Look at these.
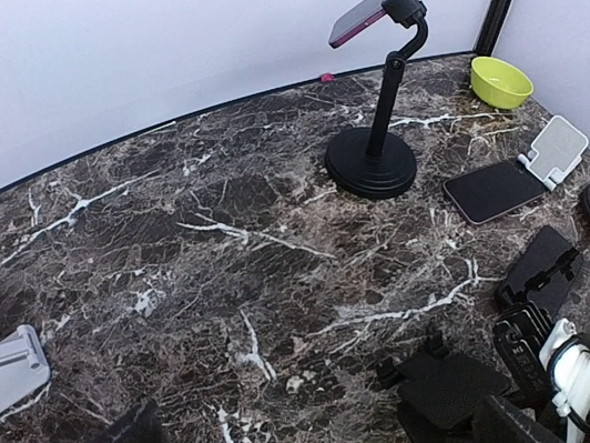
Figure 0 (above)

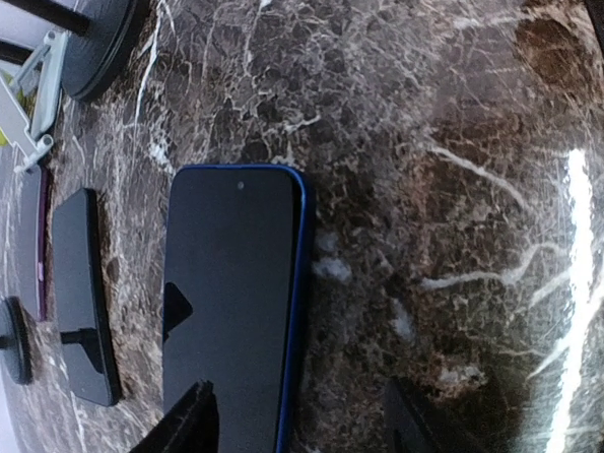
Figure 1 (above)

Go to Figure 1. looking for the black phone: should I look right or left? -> Left
